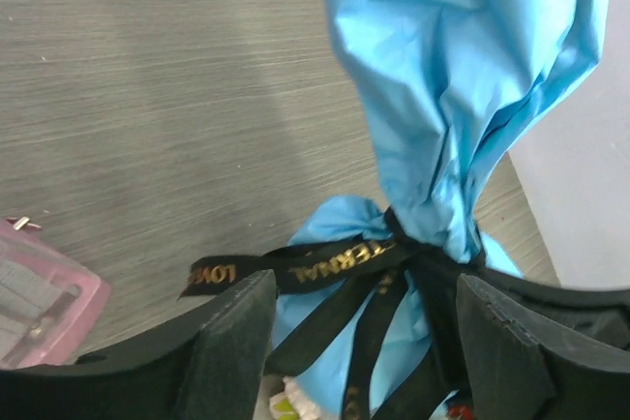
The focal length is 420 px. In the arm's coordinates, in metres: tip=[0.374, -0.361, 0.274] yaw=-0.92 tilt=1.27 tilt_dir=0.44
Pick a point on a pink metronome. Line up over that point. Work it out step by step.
Pink metronome: at (34, 298)
Going straight down, the gripper lands at: (196, 333)
Offset right in the picture ≈ -0.103 m
Offset up in the picture ≈ 0.005 m
Picture right, in the arm's axes = (cos(yaw), sin(yaw)) = (cos(-0.92), sin(-0.92)) = (0.606, -0.796)
Picture up, in the arm's axes = (-sin(yaw), cos(yaw)) = (0.796, 0.606)
Move = offset right × picture right + offset up × picture up = -0.103 × (0.606, -0.796) + 0.005 × (0.796, 0.606) = (-0.058, 0.085) m
Target = tip + move = (0.374, -0.361) + (-0.058, 0.085) = (0.316, -0.276) m
Length of the move = √((-0.058)² + 0.085²) = 0.103 m
Already lined up (within 0.02 m)? 0.103 ≥ 0.02, so no
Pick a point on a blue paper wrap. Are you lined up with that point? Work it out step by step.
Blue paper wrap: at (464, 64)
Going straight down, the gripper lands at: (196, 333)
Offset right in the picture ≈ 0.021 m
Offset up in the picture ≈ 0.079 m
Picture right, in the arm's axes = (cos(yaw), sin(yaw)) = (cos(-0.92), sin(-0.92)) = (0.606, -0.796)
Picture up, in the arm's axes = (-sin(yaw), cos(yaw)) = (0.796, 0.606)
Move = offset right × picture right + offset up × picture up = 0.021 × (0.606, -0.796) + 0.079 × (0.796, 0.606) = (0.076, 0.031) m
Target = tip + move = (0.374, -0.361) + (0.076, 0.031) = (0.450, -0.330) m
Length of the move = √(0.076² + 0.031²) = 0.082 m
Lined up (within 0.02 m)? 0.082 ≥ 0.02, so no
